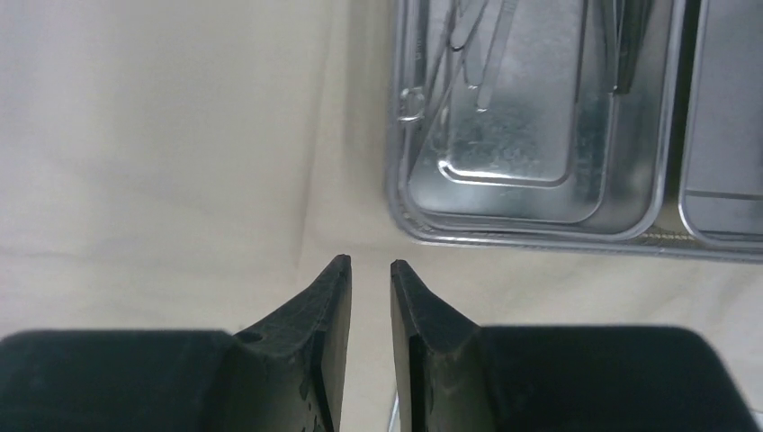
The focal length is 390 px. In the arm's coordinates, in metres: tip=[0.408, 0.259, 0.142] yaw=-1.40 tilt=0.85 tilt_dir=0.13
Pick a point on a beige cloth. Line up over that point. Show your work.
Beige cloth: at (192, 110)
Where the gripper would land: (363, 243)
Error right in the picture: about -0.114 m
Error up in the picture: about 0.089 m
Picture right, in the arm's axes = (cos(yaw), sin(yaw)) = (cos(-1.40), sin(-1.40)) = (0.170, -0.985)
Picture up, in the arm's axes = (-sin(yaw), cos(yaw)) = (0.985, 0.170)
Move = error right * picture right + error up * picture up = -0.114 * (0.170, -0.985) + 0.089 * (0.985, 0.170) = (0.068, 0.127) m
Goal = tip + move = (0.408, 0.259) + (0.068, 0.127) = (0.476, 0.386) m
Distance to move = sqrt(0.068^2 + 0.127^2) = 0.144 m
Lined up before the move (within 0.02 m)? 0.144 >= 0.02, so no
